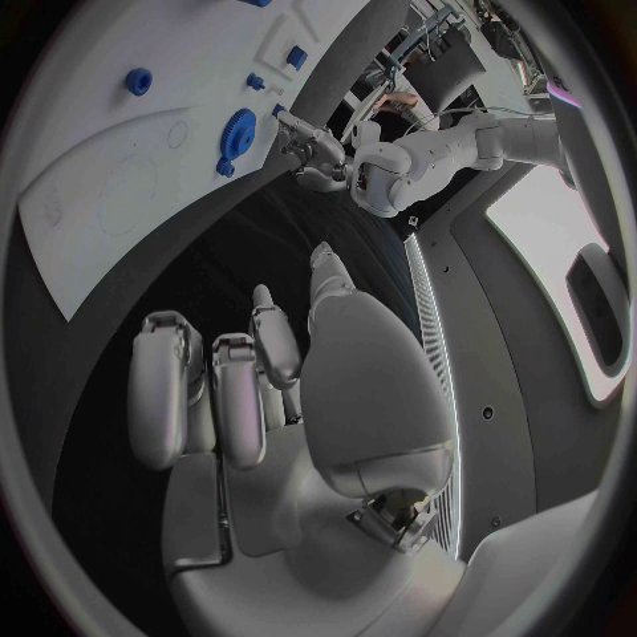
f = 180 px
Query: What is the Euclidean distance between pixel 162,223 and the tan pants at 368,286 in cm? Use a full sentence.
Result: I can't spot any tan pants.
Query: Please tell me whether pixel 159,239 or pixel 471,282 is farther from the camera. Use a full sentence.
Result: Of pixel 159,239 and pixel 471,282, the more distant from the viewpoint is pixel 471,282.
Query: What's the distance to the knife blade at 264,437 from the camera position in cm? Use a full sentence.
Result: I can't tell, because I don't see any knife blade.
Query: Any gear in view? (yes/no)
Result: Yes.
